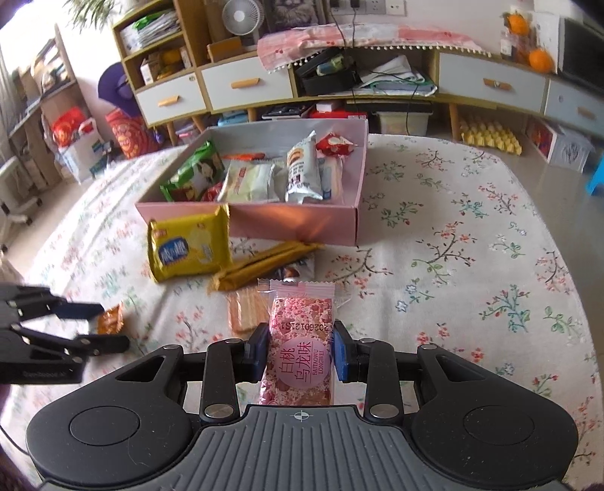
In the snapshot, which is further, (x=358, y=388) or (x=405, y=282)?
(x=405, y=282)

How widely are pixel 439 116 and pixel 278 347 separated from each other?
4.133ft

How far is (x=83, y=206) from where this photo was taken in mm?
422

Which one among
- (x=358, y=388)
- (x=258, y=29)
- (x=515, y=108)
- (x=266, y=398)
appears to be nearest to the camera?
(x=266, y=398)

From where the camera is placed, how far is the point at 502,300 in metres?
0.189

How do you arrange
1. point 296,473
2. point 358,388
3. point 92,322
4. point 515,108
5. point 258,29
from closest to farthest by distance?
1. point 296,473
2. point 358,388
3. point 92,322
4. point 515,108
5. point 258,29

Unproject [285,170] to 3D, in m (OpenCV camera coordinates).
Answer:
(-0.018, -0.099, 0.297)

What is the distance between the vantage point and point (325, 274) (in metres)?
0.239

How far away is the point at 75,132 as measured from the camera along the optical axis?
118.0 centimetres

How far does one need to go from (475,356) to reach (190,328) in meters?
0.228

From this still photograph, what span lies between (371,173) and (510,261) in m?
0.195

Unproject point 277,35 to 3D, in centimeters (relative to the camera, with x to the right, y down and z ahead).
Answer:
(-9.7, -86.3, 82.5)

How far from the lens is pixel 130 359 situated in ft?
0.667

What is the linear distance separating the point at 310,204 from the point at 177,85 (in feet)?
3.791

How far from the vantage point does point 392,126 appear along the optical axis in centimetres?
98.9

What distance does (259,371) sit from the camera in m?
0.093

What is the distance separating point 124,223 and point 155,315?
19.3 centimetres

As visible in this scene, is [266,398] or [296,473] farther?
[266,398]

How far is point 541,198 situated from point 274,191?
0.979 m

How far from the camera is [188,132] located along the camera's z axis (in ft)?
3.915

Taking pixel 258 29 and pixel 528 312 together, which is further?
pixel 258 29

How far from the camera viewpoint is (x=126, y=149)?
1294 mm

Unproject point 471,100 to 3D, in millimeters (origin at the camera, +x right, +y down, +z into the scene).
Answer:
(630, -599, 788)
